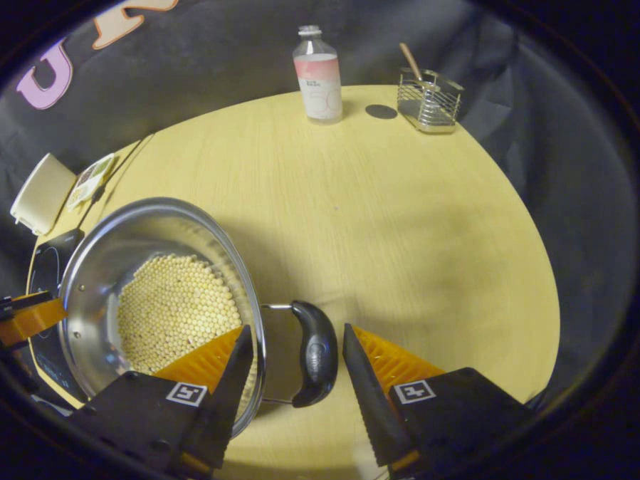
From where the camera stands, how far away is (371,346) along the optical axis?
0.118 meters

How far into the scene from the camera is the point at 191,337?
0.596 ft

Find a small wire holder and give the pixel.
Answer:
(428,100)

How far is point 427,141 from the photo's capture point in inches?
11.43

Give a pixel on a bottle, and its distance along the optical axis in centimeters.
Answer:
(318, 77), 23.4 centimeters

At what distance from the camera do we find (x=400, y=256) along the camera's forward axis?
0.215 m

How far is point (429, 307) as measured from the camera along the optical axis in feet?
0.621

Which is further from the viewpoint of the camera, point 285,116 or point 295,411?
point 285,116

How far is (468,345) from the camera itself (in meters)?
0.166

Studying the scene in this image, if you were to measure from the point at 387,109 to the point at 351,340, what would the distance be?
407mm

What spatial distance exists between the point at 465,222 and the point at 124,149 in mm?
722

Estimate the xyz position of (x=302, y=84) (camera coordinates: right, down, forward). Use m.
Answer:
(-0.017, -0.249, 0.252)

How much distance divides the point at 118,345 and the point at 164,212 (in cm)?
20.9

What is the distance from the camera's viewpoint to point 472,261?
0.673 feet

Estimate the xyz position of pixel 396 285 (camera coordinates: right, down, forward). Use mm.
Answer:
(73, 48, 203)

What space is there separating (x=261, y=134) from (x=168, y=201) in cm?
22.3

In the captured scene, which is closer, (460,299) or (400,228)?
(460,299)

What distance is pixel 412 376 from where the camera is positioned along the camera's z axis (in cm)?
8.2

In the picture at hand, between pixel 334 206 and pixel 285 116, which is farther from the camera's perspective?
pixel 285 116
